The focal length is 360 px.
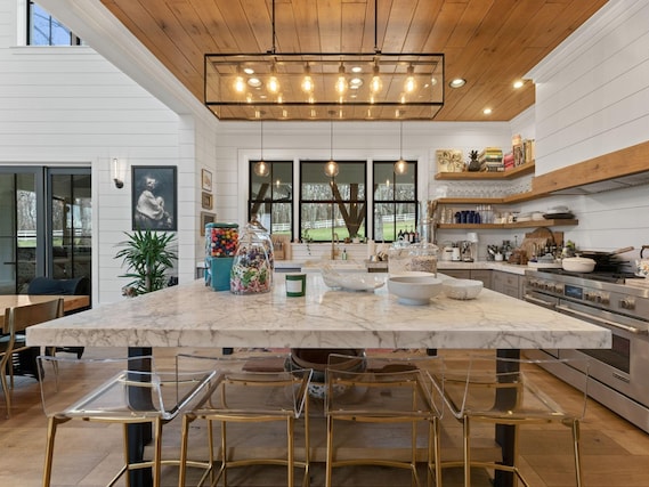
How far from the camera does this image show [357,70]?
2.49 metres

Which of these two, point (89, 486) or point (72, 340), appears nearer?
point (72, 340)

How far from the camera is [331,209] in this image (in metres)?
5.55

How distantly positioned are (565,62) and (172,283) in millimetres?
5309

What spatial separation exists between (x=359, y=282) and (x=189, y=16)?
2578 millimetres

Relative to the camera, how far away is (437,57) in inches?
96.6

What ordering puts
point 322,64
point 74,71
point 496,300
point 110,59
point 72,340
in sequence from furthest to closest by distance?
point 74,71 > point 110,59 > point 322,64 > point 496,300 > point 72,340

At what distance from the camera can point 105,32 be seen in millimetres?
2962

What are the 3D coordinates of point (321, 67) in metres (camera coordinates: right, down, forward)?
(-0.02, -1.29, 2.64)

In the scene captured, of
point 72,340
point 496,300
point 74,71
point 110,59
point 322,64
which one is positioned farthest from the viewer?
point 74,71

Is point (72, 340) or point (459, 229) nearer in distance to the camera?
point (72, 340)

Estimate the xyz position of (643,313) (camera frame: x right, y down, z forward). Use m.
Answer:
(2.08, 0.45, 2.25)

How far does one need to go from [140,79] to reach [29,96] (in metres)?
2.68

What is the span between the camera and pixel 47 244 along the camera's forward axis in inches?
206

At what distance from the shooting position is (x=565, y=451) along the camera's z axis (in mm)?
2108

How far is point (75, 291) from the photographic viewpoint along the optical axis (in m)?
3.93

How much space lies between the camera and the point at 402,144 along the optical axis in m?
5.42

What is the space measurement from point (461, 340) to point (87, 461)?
7.30 ft

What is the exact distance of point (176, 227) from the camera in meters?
5.15

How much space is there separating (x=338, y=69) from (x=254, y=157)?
3256 millimetres

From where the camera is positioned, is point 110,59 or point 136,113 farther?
point 136,113

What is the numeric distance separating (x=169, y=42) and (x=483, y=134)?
429cm

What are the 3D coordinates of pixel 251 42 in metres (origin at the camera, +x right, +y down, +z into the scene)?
(-0.66, -1.84, 3.30)
